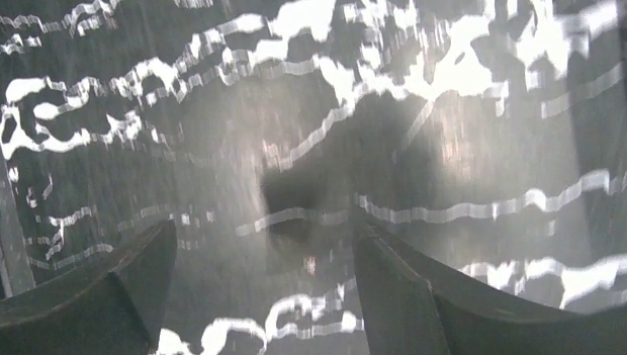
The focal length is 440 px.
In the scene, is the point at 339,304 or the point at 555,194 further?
the point at 339,304

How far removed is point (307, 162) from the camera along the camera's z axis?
0.20m

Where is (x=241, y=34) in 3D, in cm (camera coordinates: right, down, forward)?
(-3.4, -6.5, 19.8)

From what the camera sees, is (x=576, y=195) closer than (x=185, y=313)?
Yes

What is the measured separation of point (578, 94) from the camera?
182 mm

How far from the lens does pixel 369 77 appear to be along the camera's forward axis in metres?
0.19

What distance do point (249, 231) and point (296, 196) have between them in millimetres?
29

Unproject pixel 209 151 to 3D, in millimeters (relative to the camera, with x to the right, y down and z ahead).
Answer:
(-50, -13, 208)

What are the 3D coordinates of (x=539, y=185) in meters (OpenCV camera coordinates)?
(0.092, 0.003, 0.188)

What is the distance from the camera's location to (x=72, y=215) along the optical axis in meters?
0.23

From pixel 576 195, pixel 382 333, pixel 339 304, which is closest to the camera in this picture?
pixel 382 333

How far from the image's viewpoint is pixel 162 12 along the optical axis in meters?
0.20

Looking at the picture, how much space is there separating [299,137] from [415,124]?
0.05m

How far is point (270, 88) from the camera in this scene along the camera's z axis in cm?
20.0

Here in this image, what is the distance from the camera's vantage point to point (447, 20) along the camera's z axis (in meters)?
0.18

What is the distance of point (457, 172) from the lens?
193 millimetres

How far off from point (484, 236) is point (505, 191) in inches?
0.81

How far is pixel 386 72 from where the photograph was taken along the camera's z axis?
19.1 centimetres

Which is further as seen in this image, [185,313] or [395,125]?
[185,313]

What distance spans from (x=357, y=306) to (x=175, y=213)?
0.326 feet

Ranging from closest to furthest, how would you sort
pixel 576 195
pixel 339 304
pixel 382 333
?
pixel 382 333, pixel 576 195, pixel 339 304

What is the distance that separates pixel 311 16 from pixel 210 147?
7.6cm

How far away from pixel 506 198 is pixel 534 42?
0.06 meters
